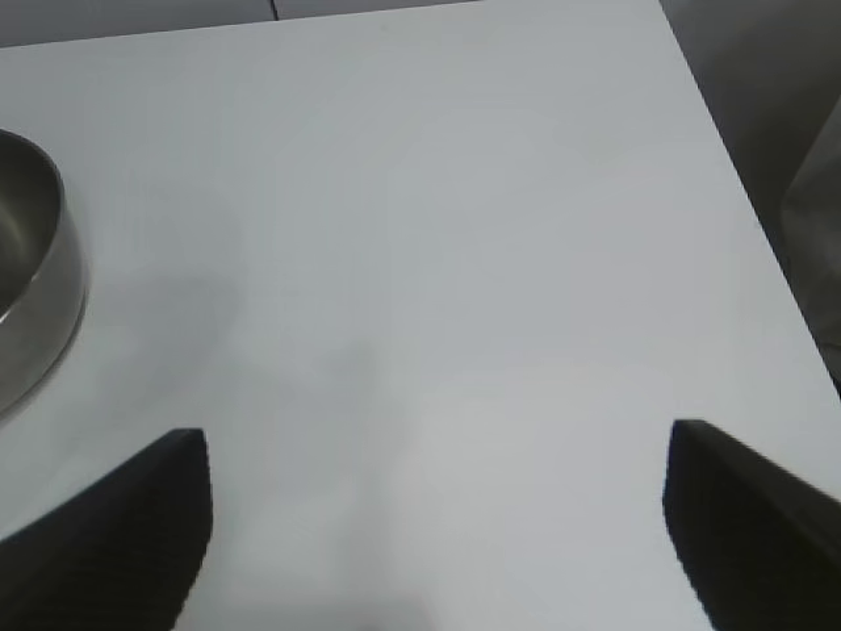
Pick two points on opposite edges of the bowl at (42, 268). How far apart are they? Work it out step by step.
True span ≈ 13.4 cm
Edge pixels: (42, 151), (42, 379)
Span in the image = 379 - 151 = 228 px
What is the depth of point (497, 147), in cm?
48.5
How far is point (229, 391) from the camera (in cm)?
36.5
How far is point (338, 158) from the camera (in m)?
0.48
